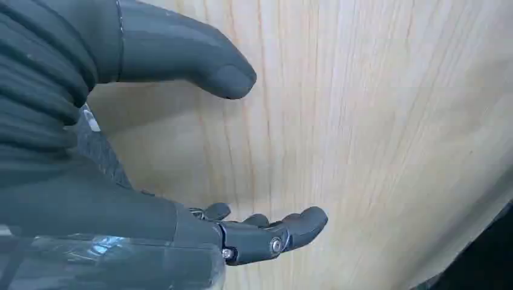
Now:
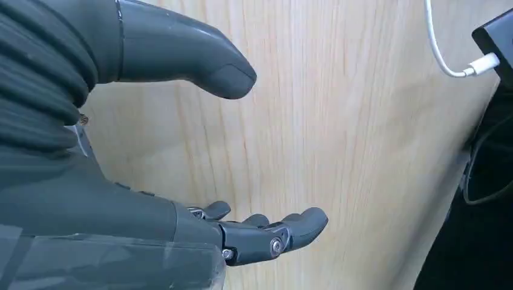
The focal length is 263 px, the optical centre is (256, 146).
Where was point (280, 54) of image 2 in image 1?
[321, 17]
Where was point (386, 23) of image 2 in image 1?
out of view
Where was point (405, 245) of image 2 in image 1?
[444, 233]
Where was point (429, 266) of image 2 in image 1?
[467, 260]
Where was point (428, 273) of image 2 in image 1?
[464, 267]
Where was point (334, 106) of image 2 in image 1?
[386, 84]
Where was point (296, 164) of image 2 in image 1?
[328, 148]
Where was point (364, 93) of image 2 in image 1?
[429, 69]
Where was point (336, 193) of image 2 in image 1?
[372, 180]
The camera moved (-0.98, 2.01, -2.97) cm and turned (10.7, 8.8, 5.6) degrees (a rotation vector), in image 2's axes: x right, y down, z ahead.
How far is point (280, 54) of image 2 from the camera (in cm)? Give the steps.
Same point in image 1: (321, 17)
Lens distortion: small
Corrected for the turn = (321, 17) rotated by (-10.7, -8.8, -5.6) degrees = (267, 72)
Disparity in y = 72 - 54 = 18 px
Pixels from centre = 72 - 146 = -74 px
Depth = (focal length * move down - pixels from centre * move ahead) / disparity = (263 * 2.01 - (-74) * (-2.97)) / 18 = (528.63 - 219.78) / 18 = 308.85 / 18 = 17.2 cm
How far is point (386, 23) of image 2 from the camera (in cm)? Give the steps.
Same point in image 1: out of view, so can't triangulate
Estimated depth ~ 22.5 cm
